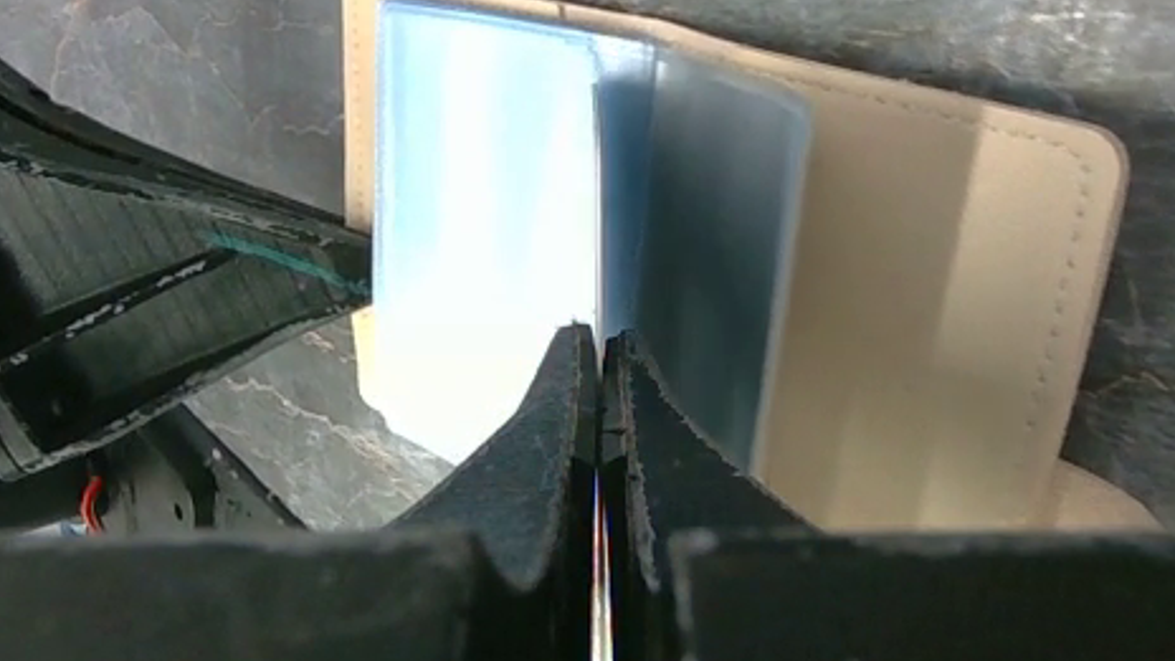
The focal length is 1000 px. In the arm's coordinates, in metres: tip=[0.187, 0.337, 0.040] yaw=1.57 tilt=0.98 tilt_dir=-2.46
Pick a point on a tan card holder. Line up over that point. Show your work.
Tan card holder: pixel (958, 221)
Where the gripper would land: (677, 328)
Offset right in the picture ≈ 0.045 m
Offset up in the picture ≈ 0.022 m
Picture right, in the arm's axes = (cos(yaw), sin(yaw)) = (cos(1.57), sin(1.57)) = (0.001, 1.000)
Picture up, in the arm's axes = (-sin(yaw), cos(yaw)) = (-1.000, 0.001)
Move = offset right * picture right + offset up * picture up = 0.045 * (0.001, 1.000) + 0.022 * (-1.000, 0.001) = (-0.022, 0.045) m
Target = tip + move = (0.187, 0.337) + (-0.022, 0.045) = (0.165, 0.382) m
Length of the move = sqrt((-0.022)^2 + 0.045^2) = 0.050 m
Lined up before moving (within 0.02 m)? 0.050 >= 0.02, so no
